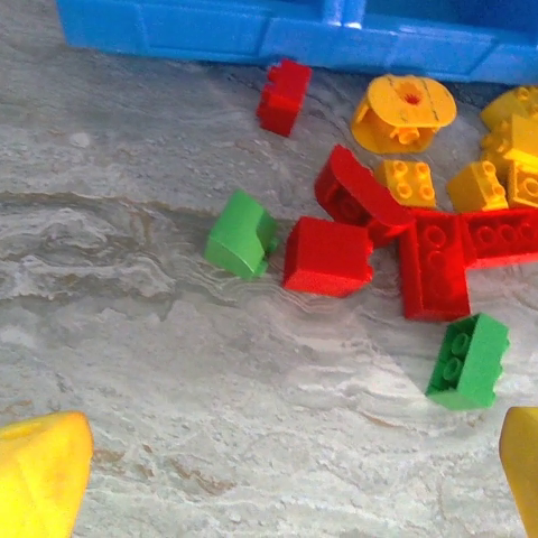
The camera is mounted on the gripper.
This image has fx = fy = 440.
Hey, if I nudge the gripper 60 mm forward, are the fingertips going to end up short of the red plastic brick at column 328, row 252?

yes

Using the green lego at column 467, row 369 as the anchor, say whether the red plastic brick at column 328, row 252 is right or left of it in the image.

left

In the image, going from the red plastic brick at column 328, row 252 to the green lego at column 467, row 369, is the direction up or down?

down

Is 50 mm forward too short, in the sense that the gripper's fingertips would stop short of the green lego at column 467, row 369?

yes

